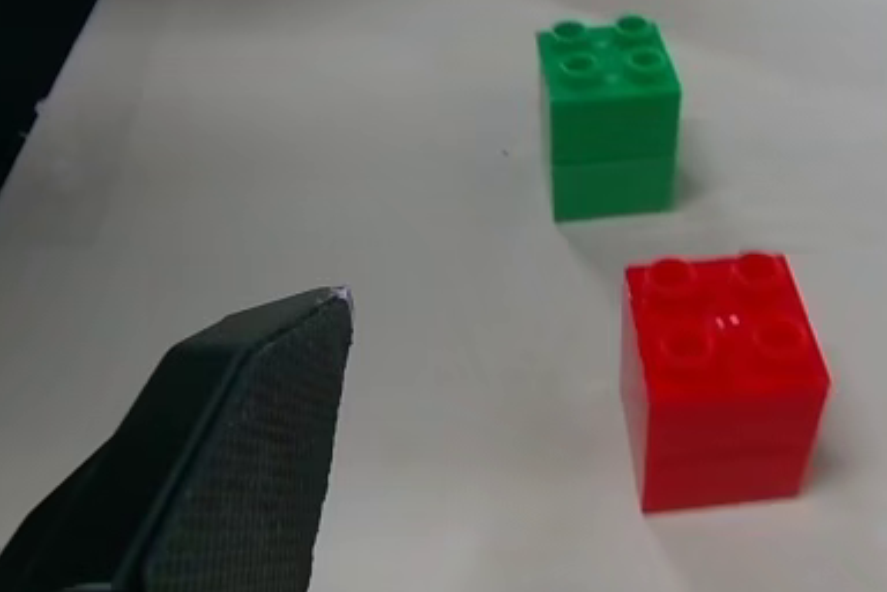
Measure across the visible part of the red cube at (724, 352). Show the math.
Real span ≈ 4.6 cm
Edges: (716, 256), (739, 503)
Span in pixels = sqrt((739 - 716)^2 + (503 - 256)^2) = 248 px
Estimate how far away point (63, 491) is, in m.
0.062
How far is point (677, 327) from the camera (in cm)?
15.4
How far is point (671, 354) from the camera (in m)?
0.149
